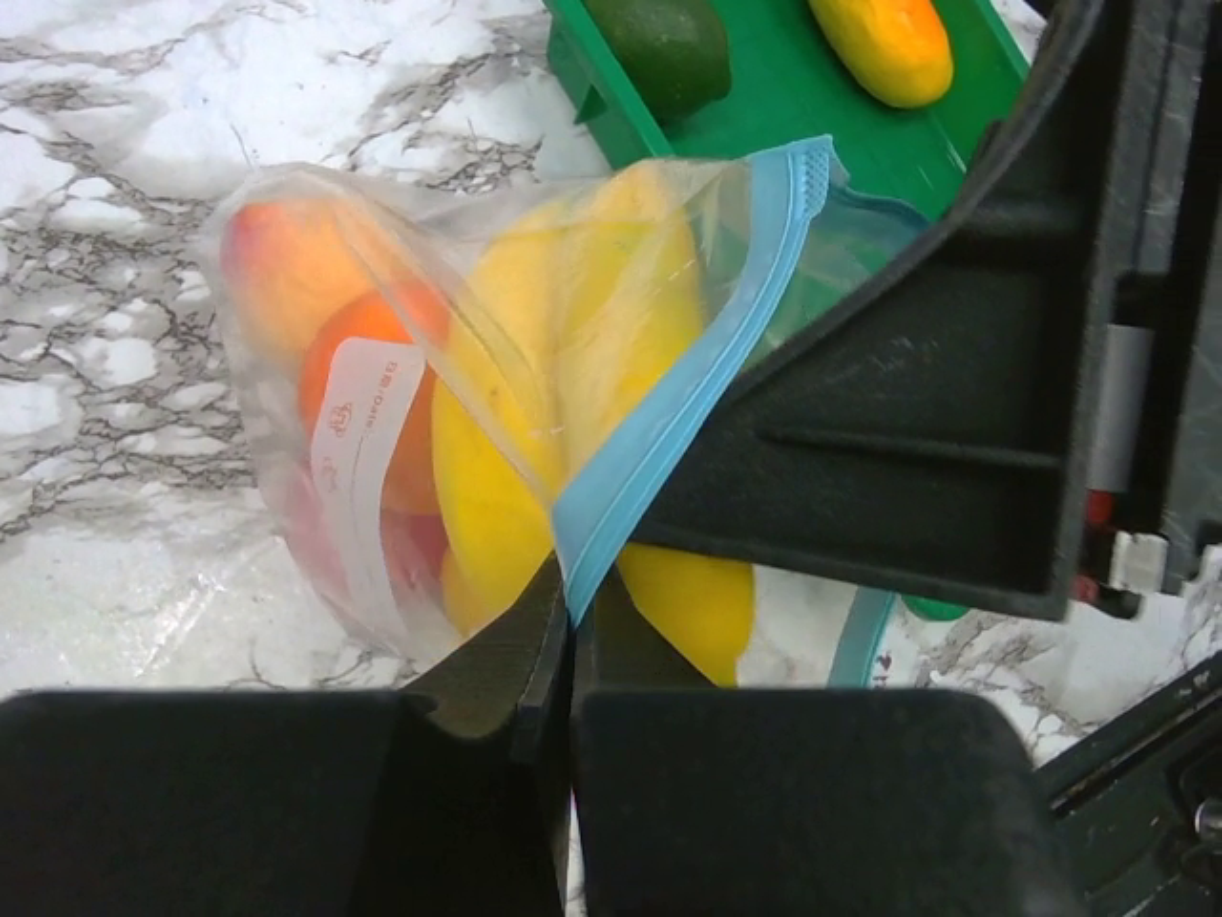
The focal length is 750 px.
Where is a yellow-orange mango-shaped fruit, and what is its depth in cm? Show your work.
Pixel: (892, 46)
Endpoints: (837, 54), (951, 54)
Size in the image = 951 - 837 = 114 px
Actual size ≈ 6.6 cm
Distance from the camera = focal length * actual size / size in the image = 750 * 6.6 / 114 = 43.4 cm
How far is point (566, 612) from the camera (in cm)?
10.8
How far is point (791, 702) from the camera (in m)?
0.03
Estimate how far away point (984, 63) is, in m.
0.43
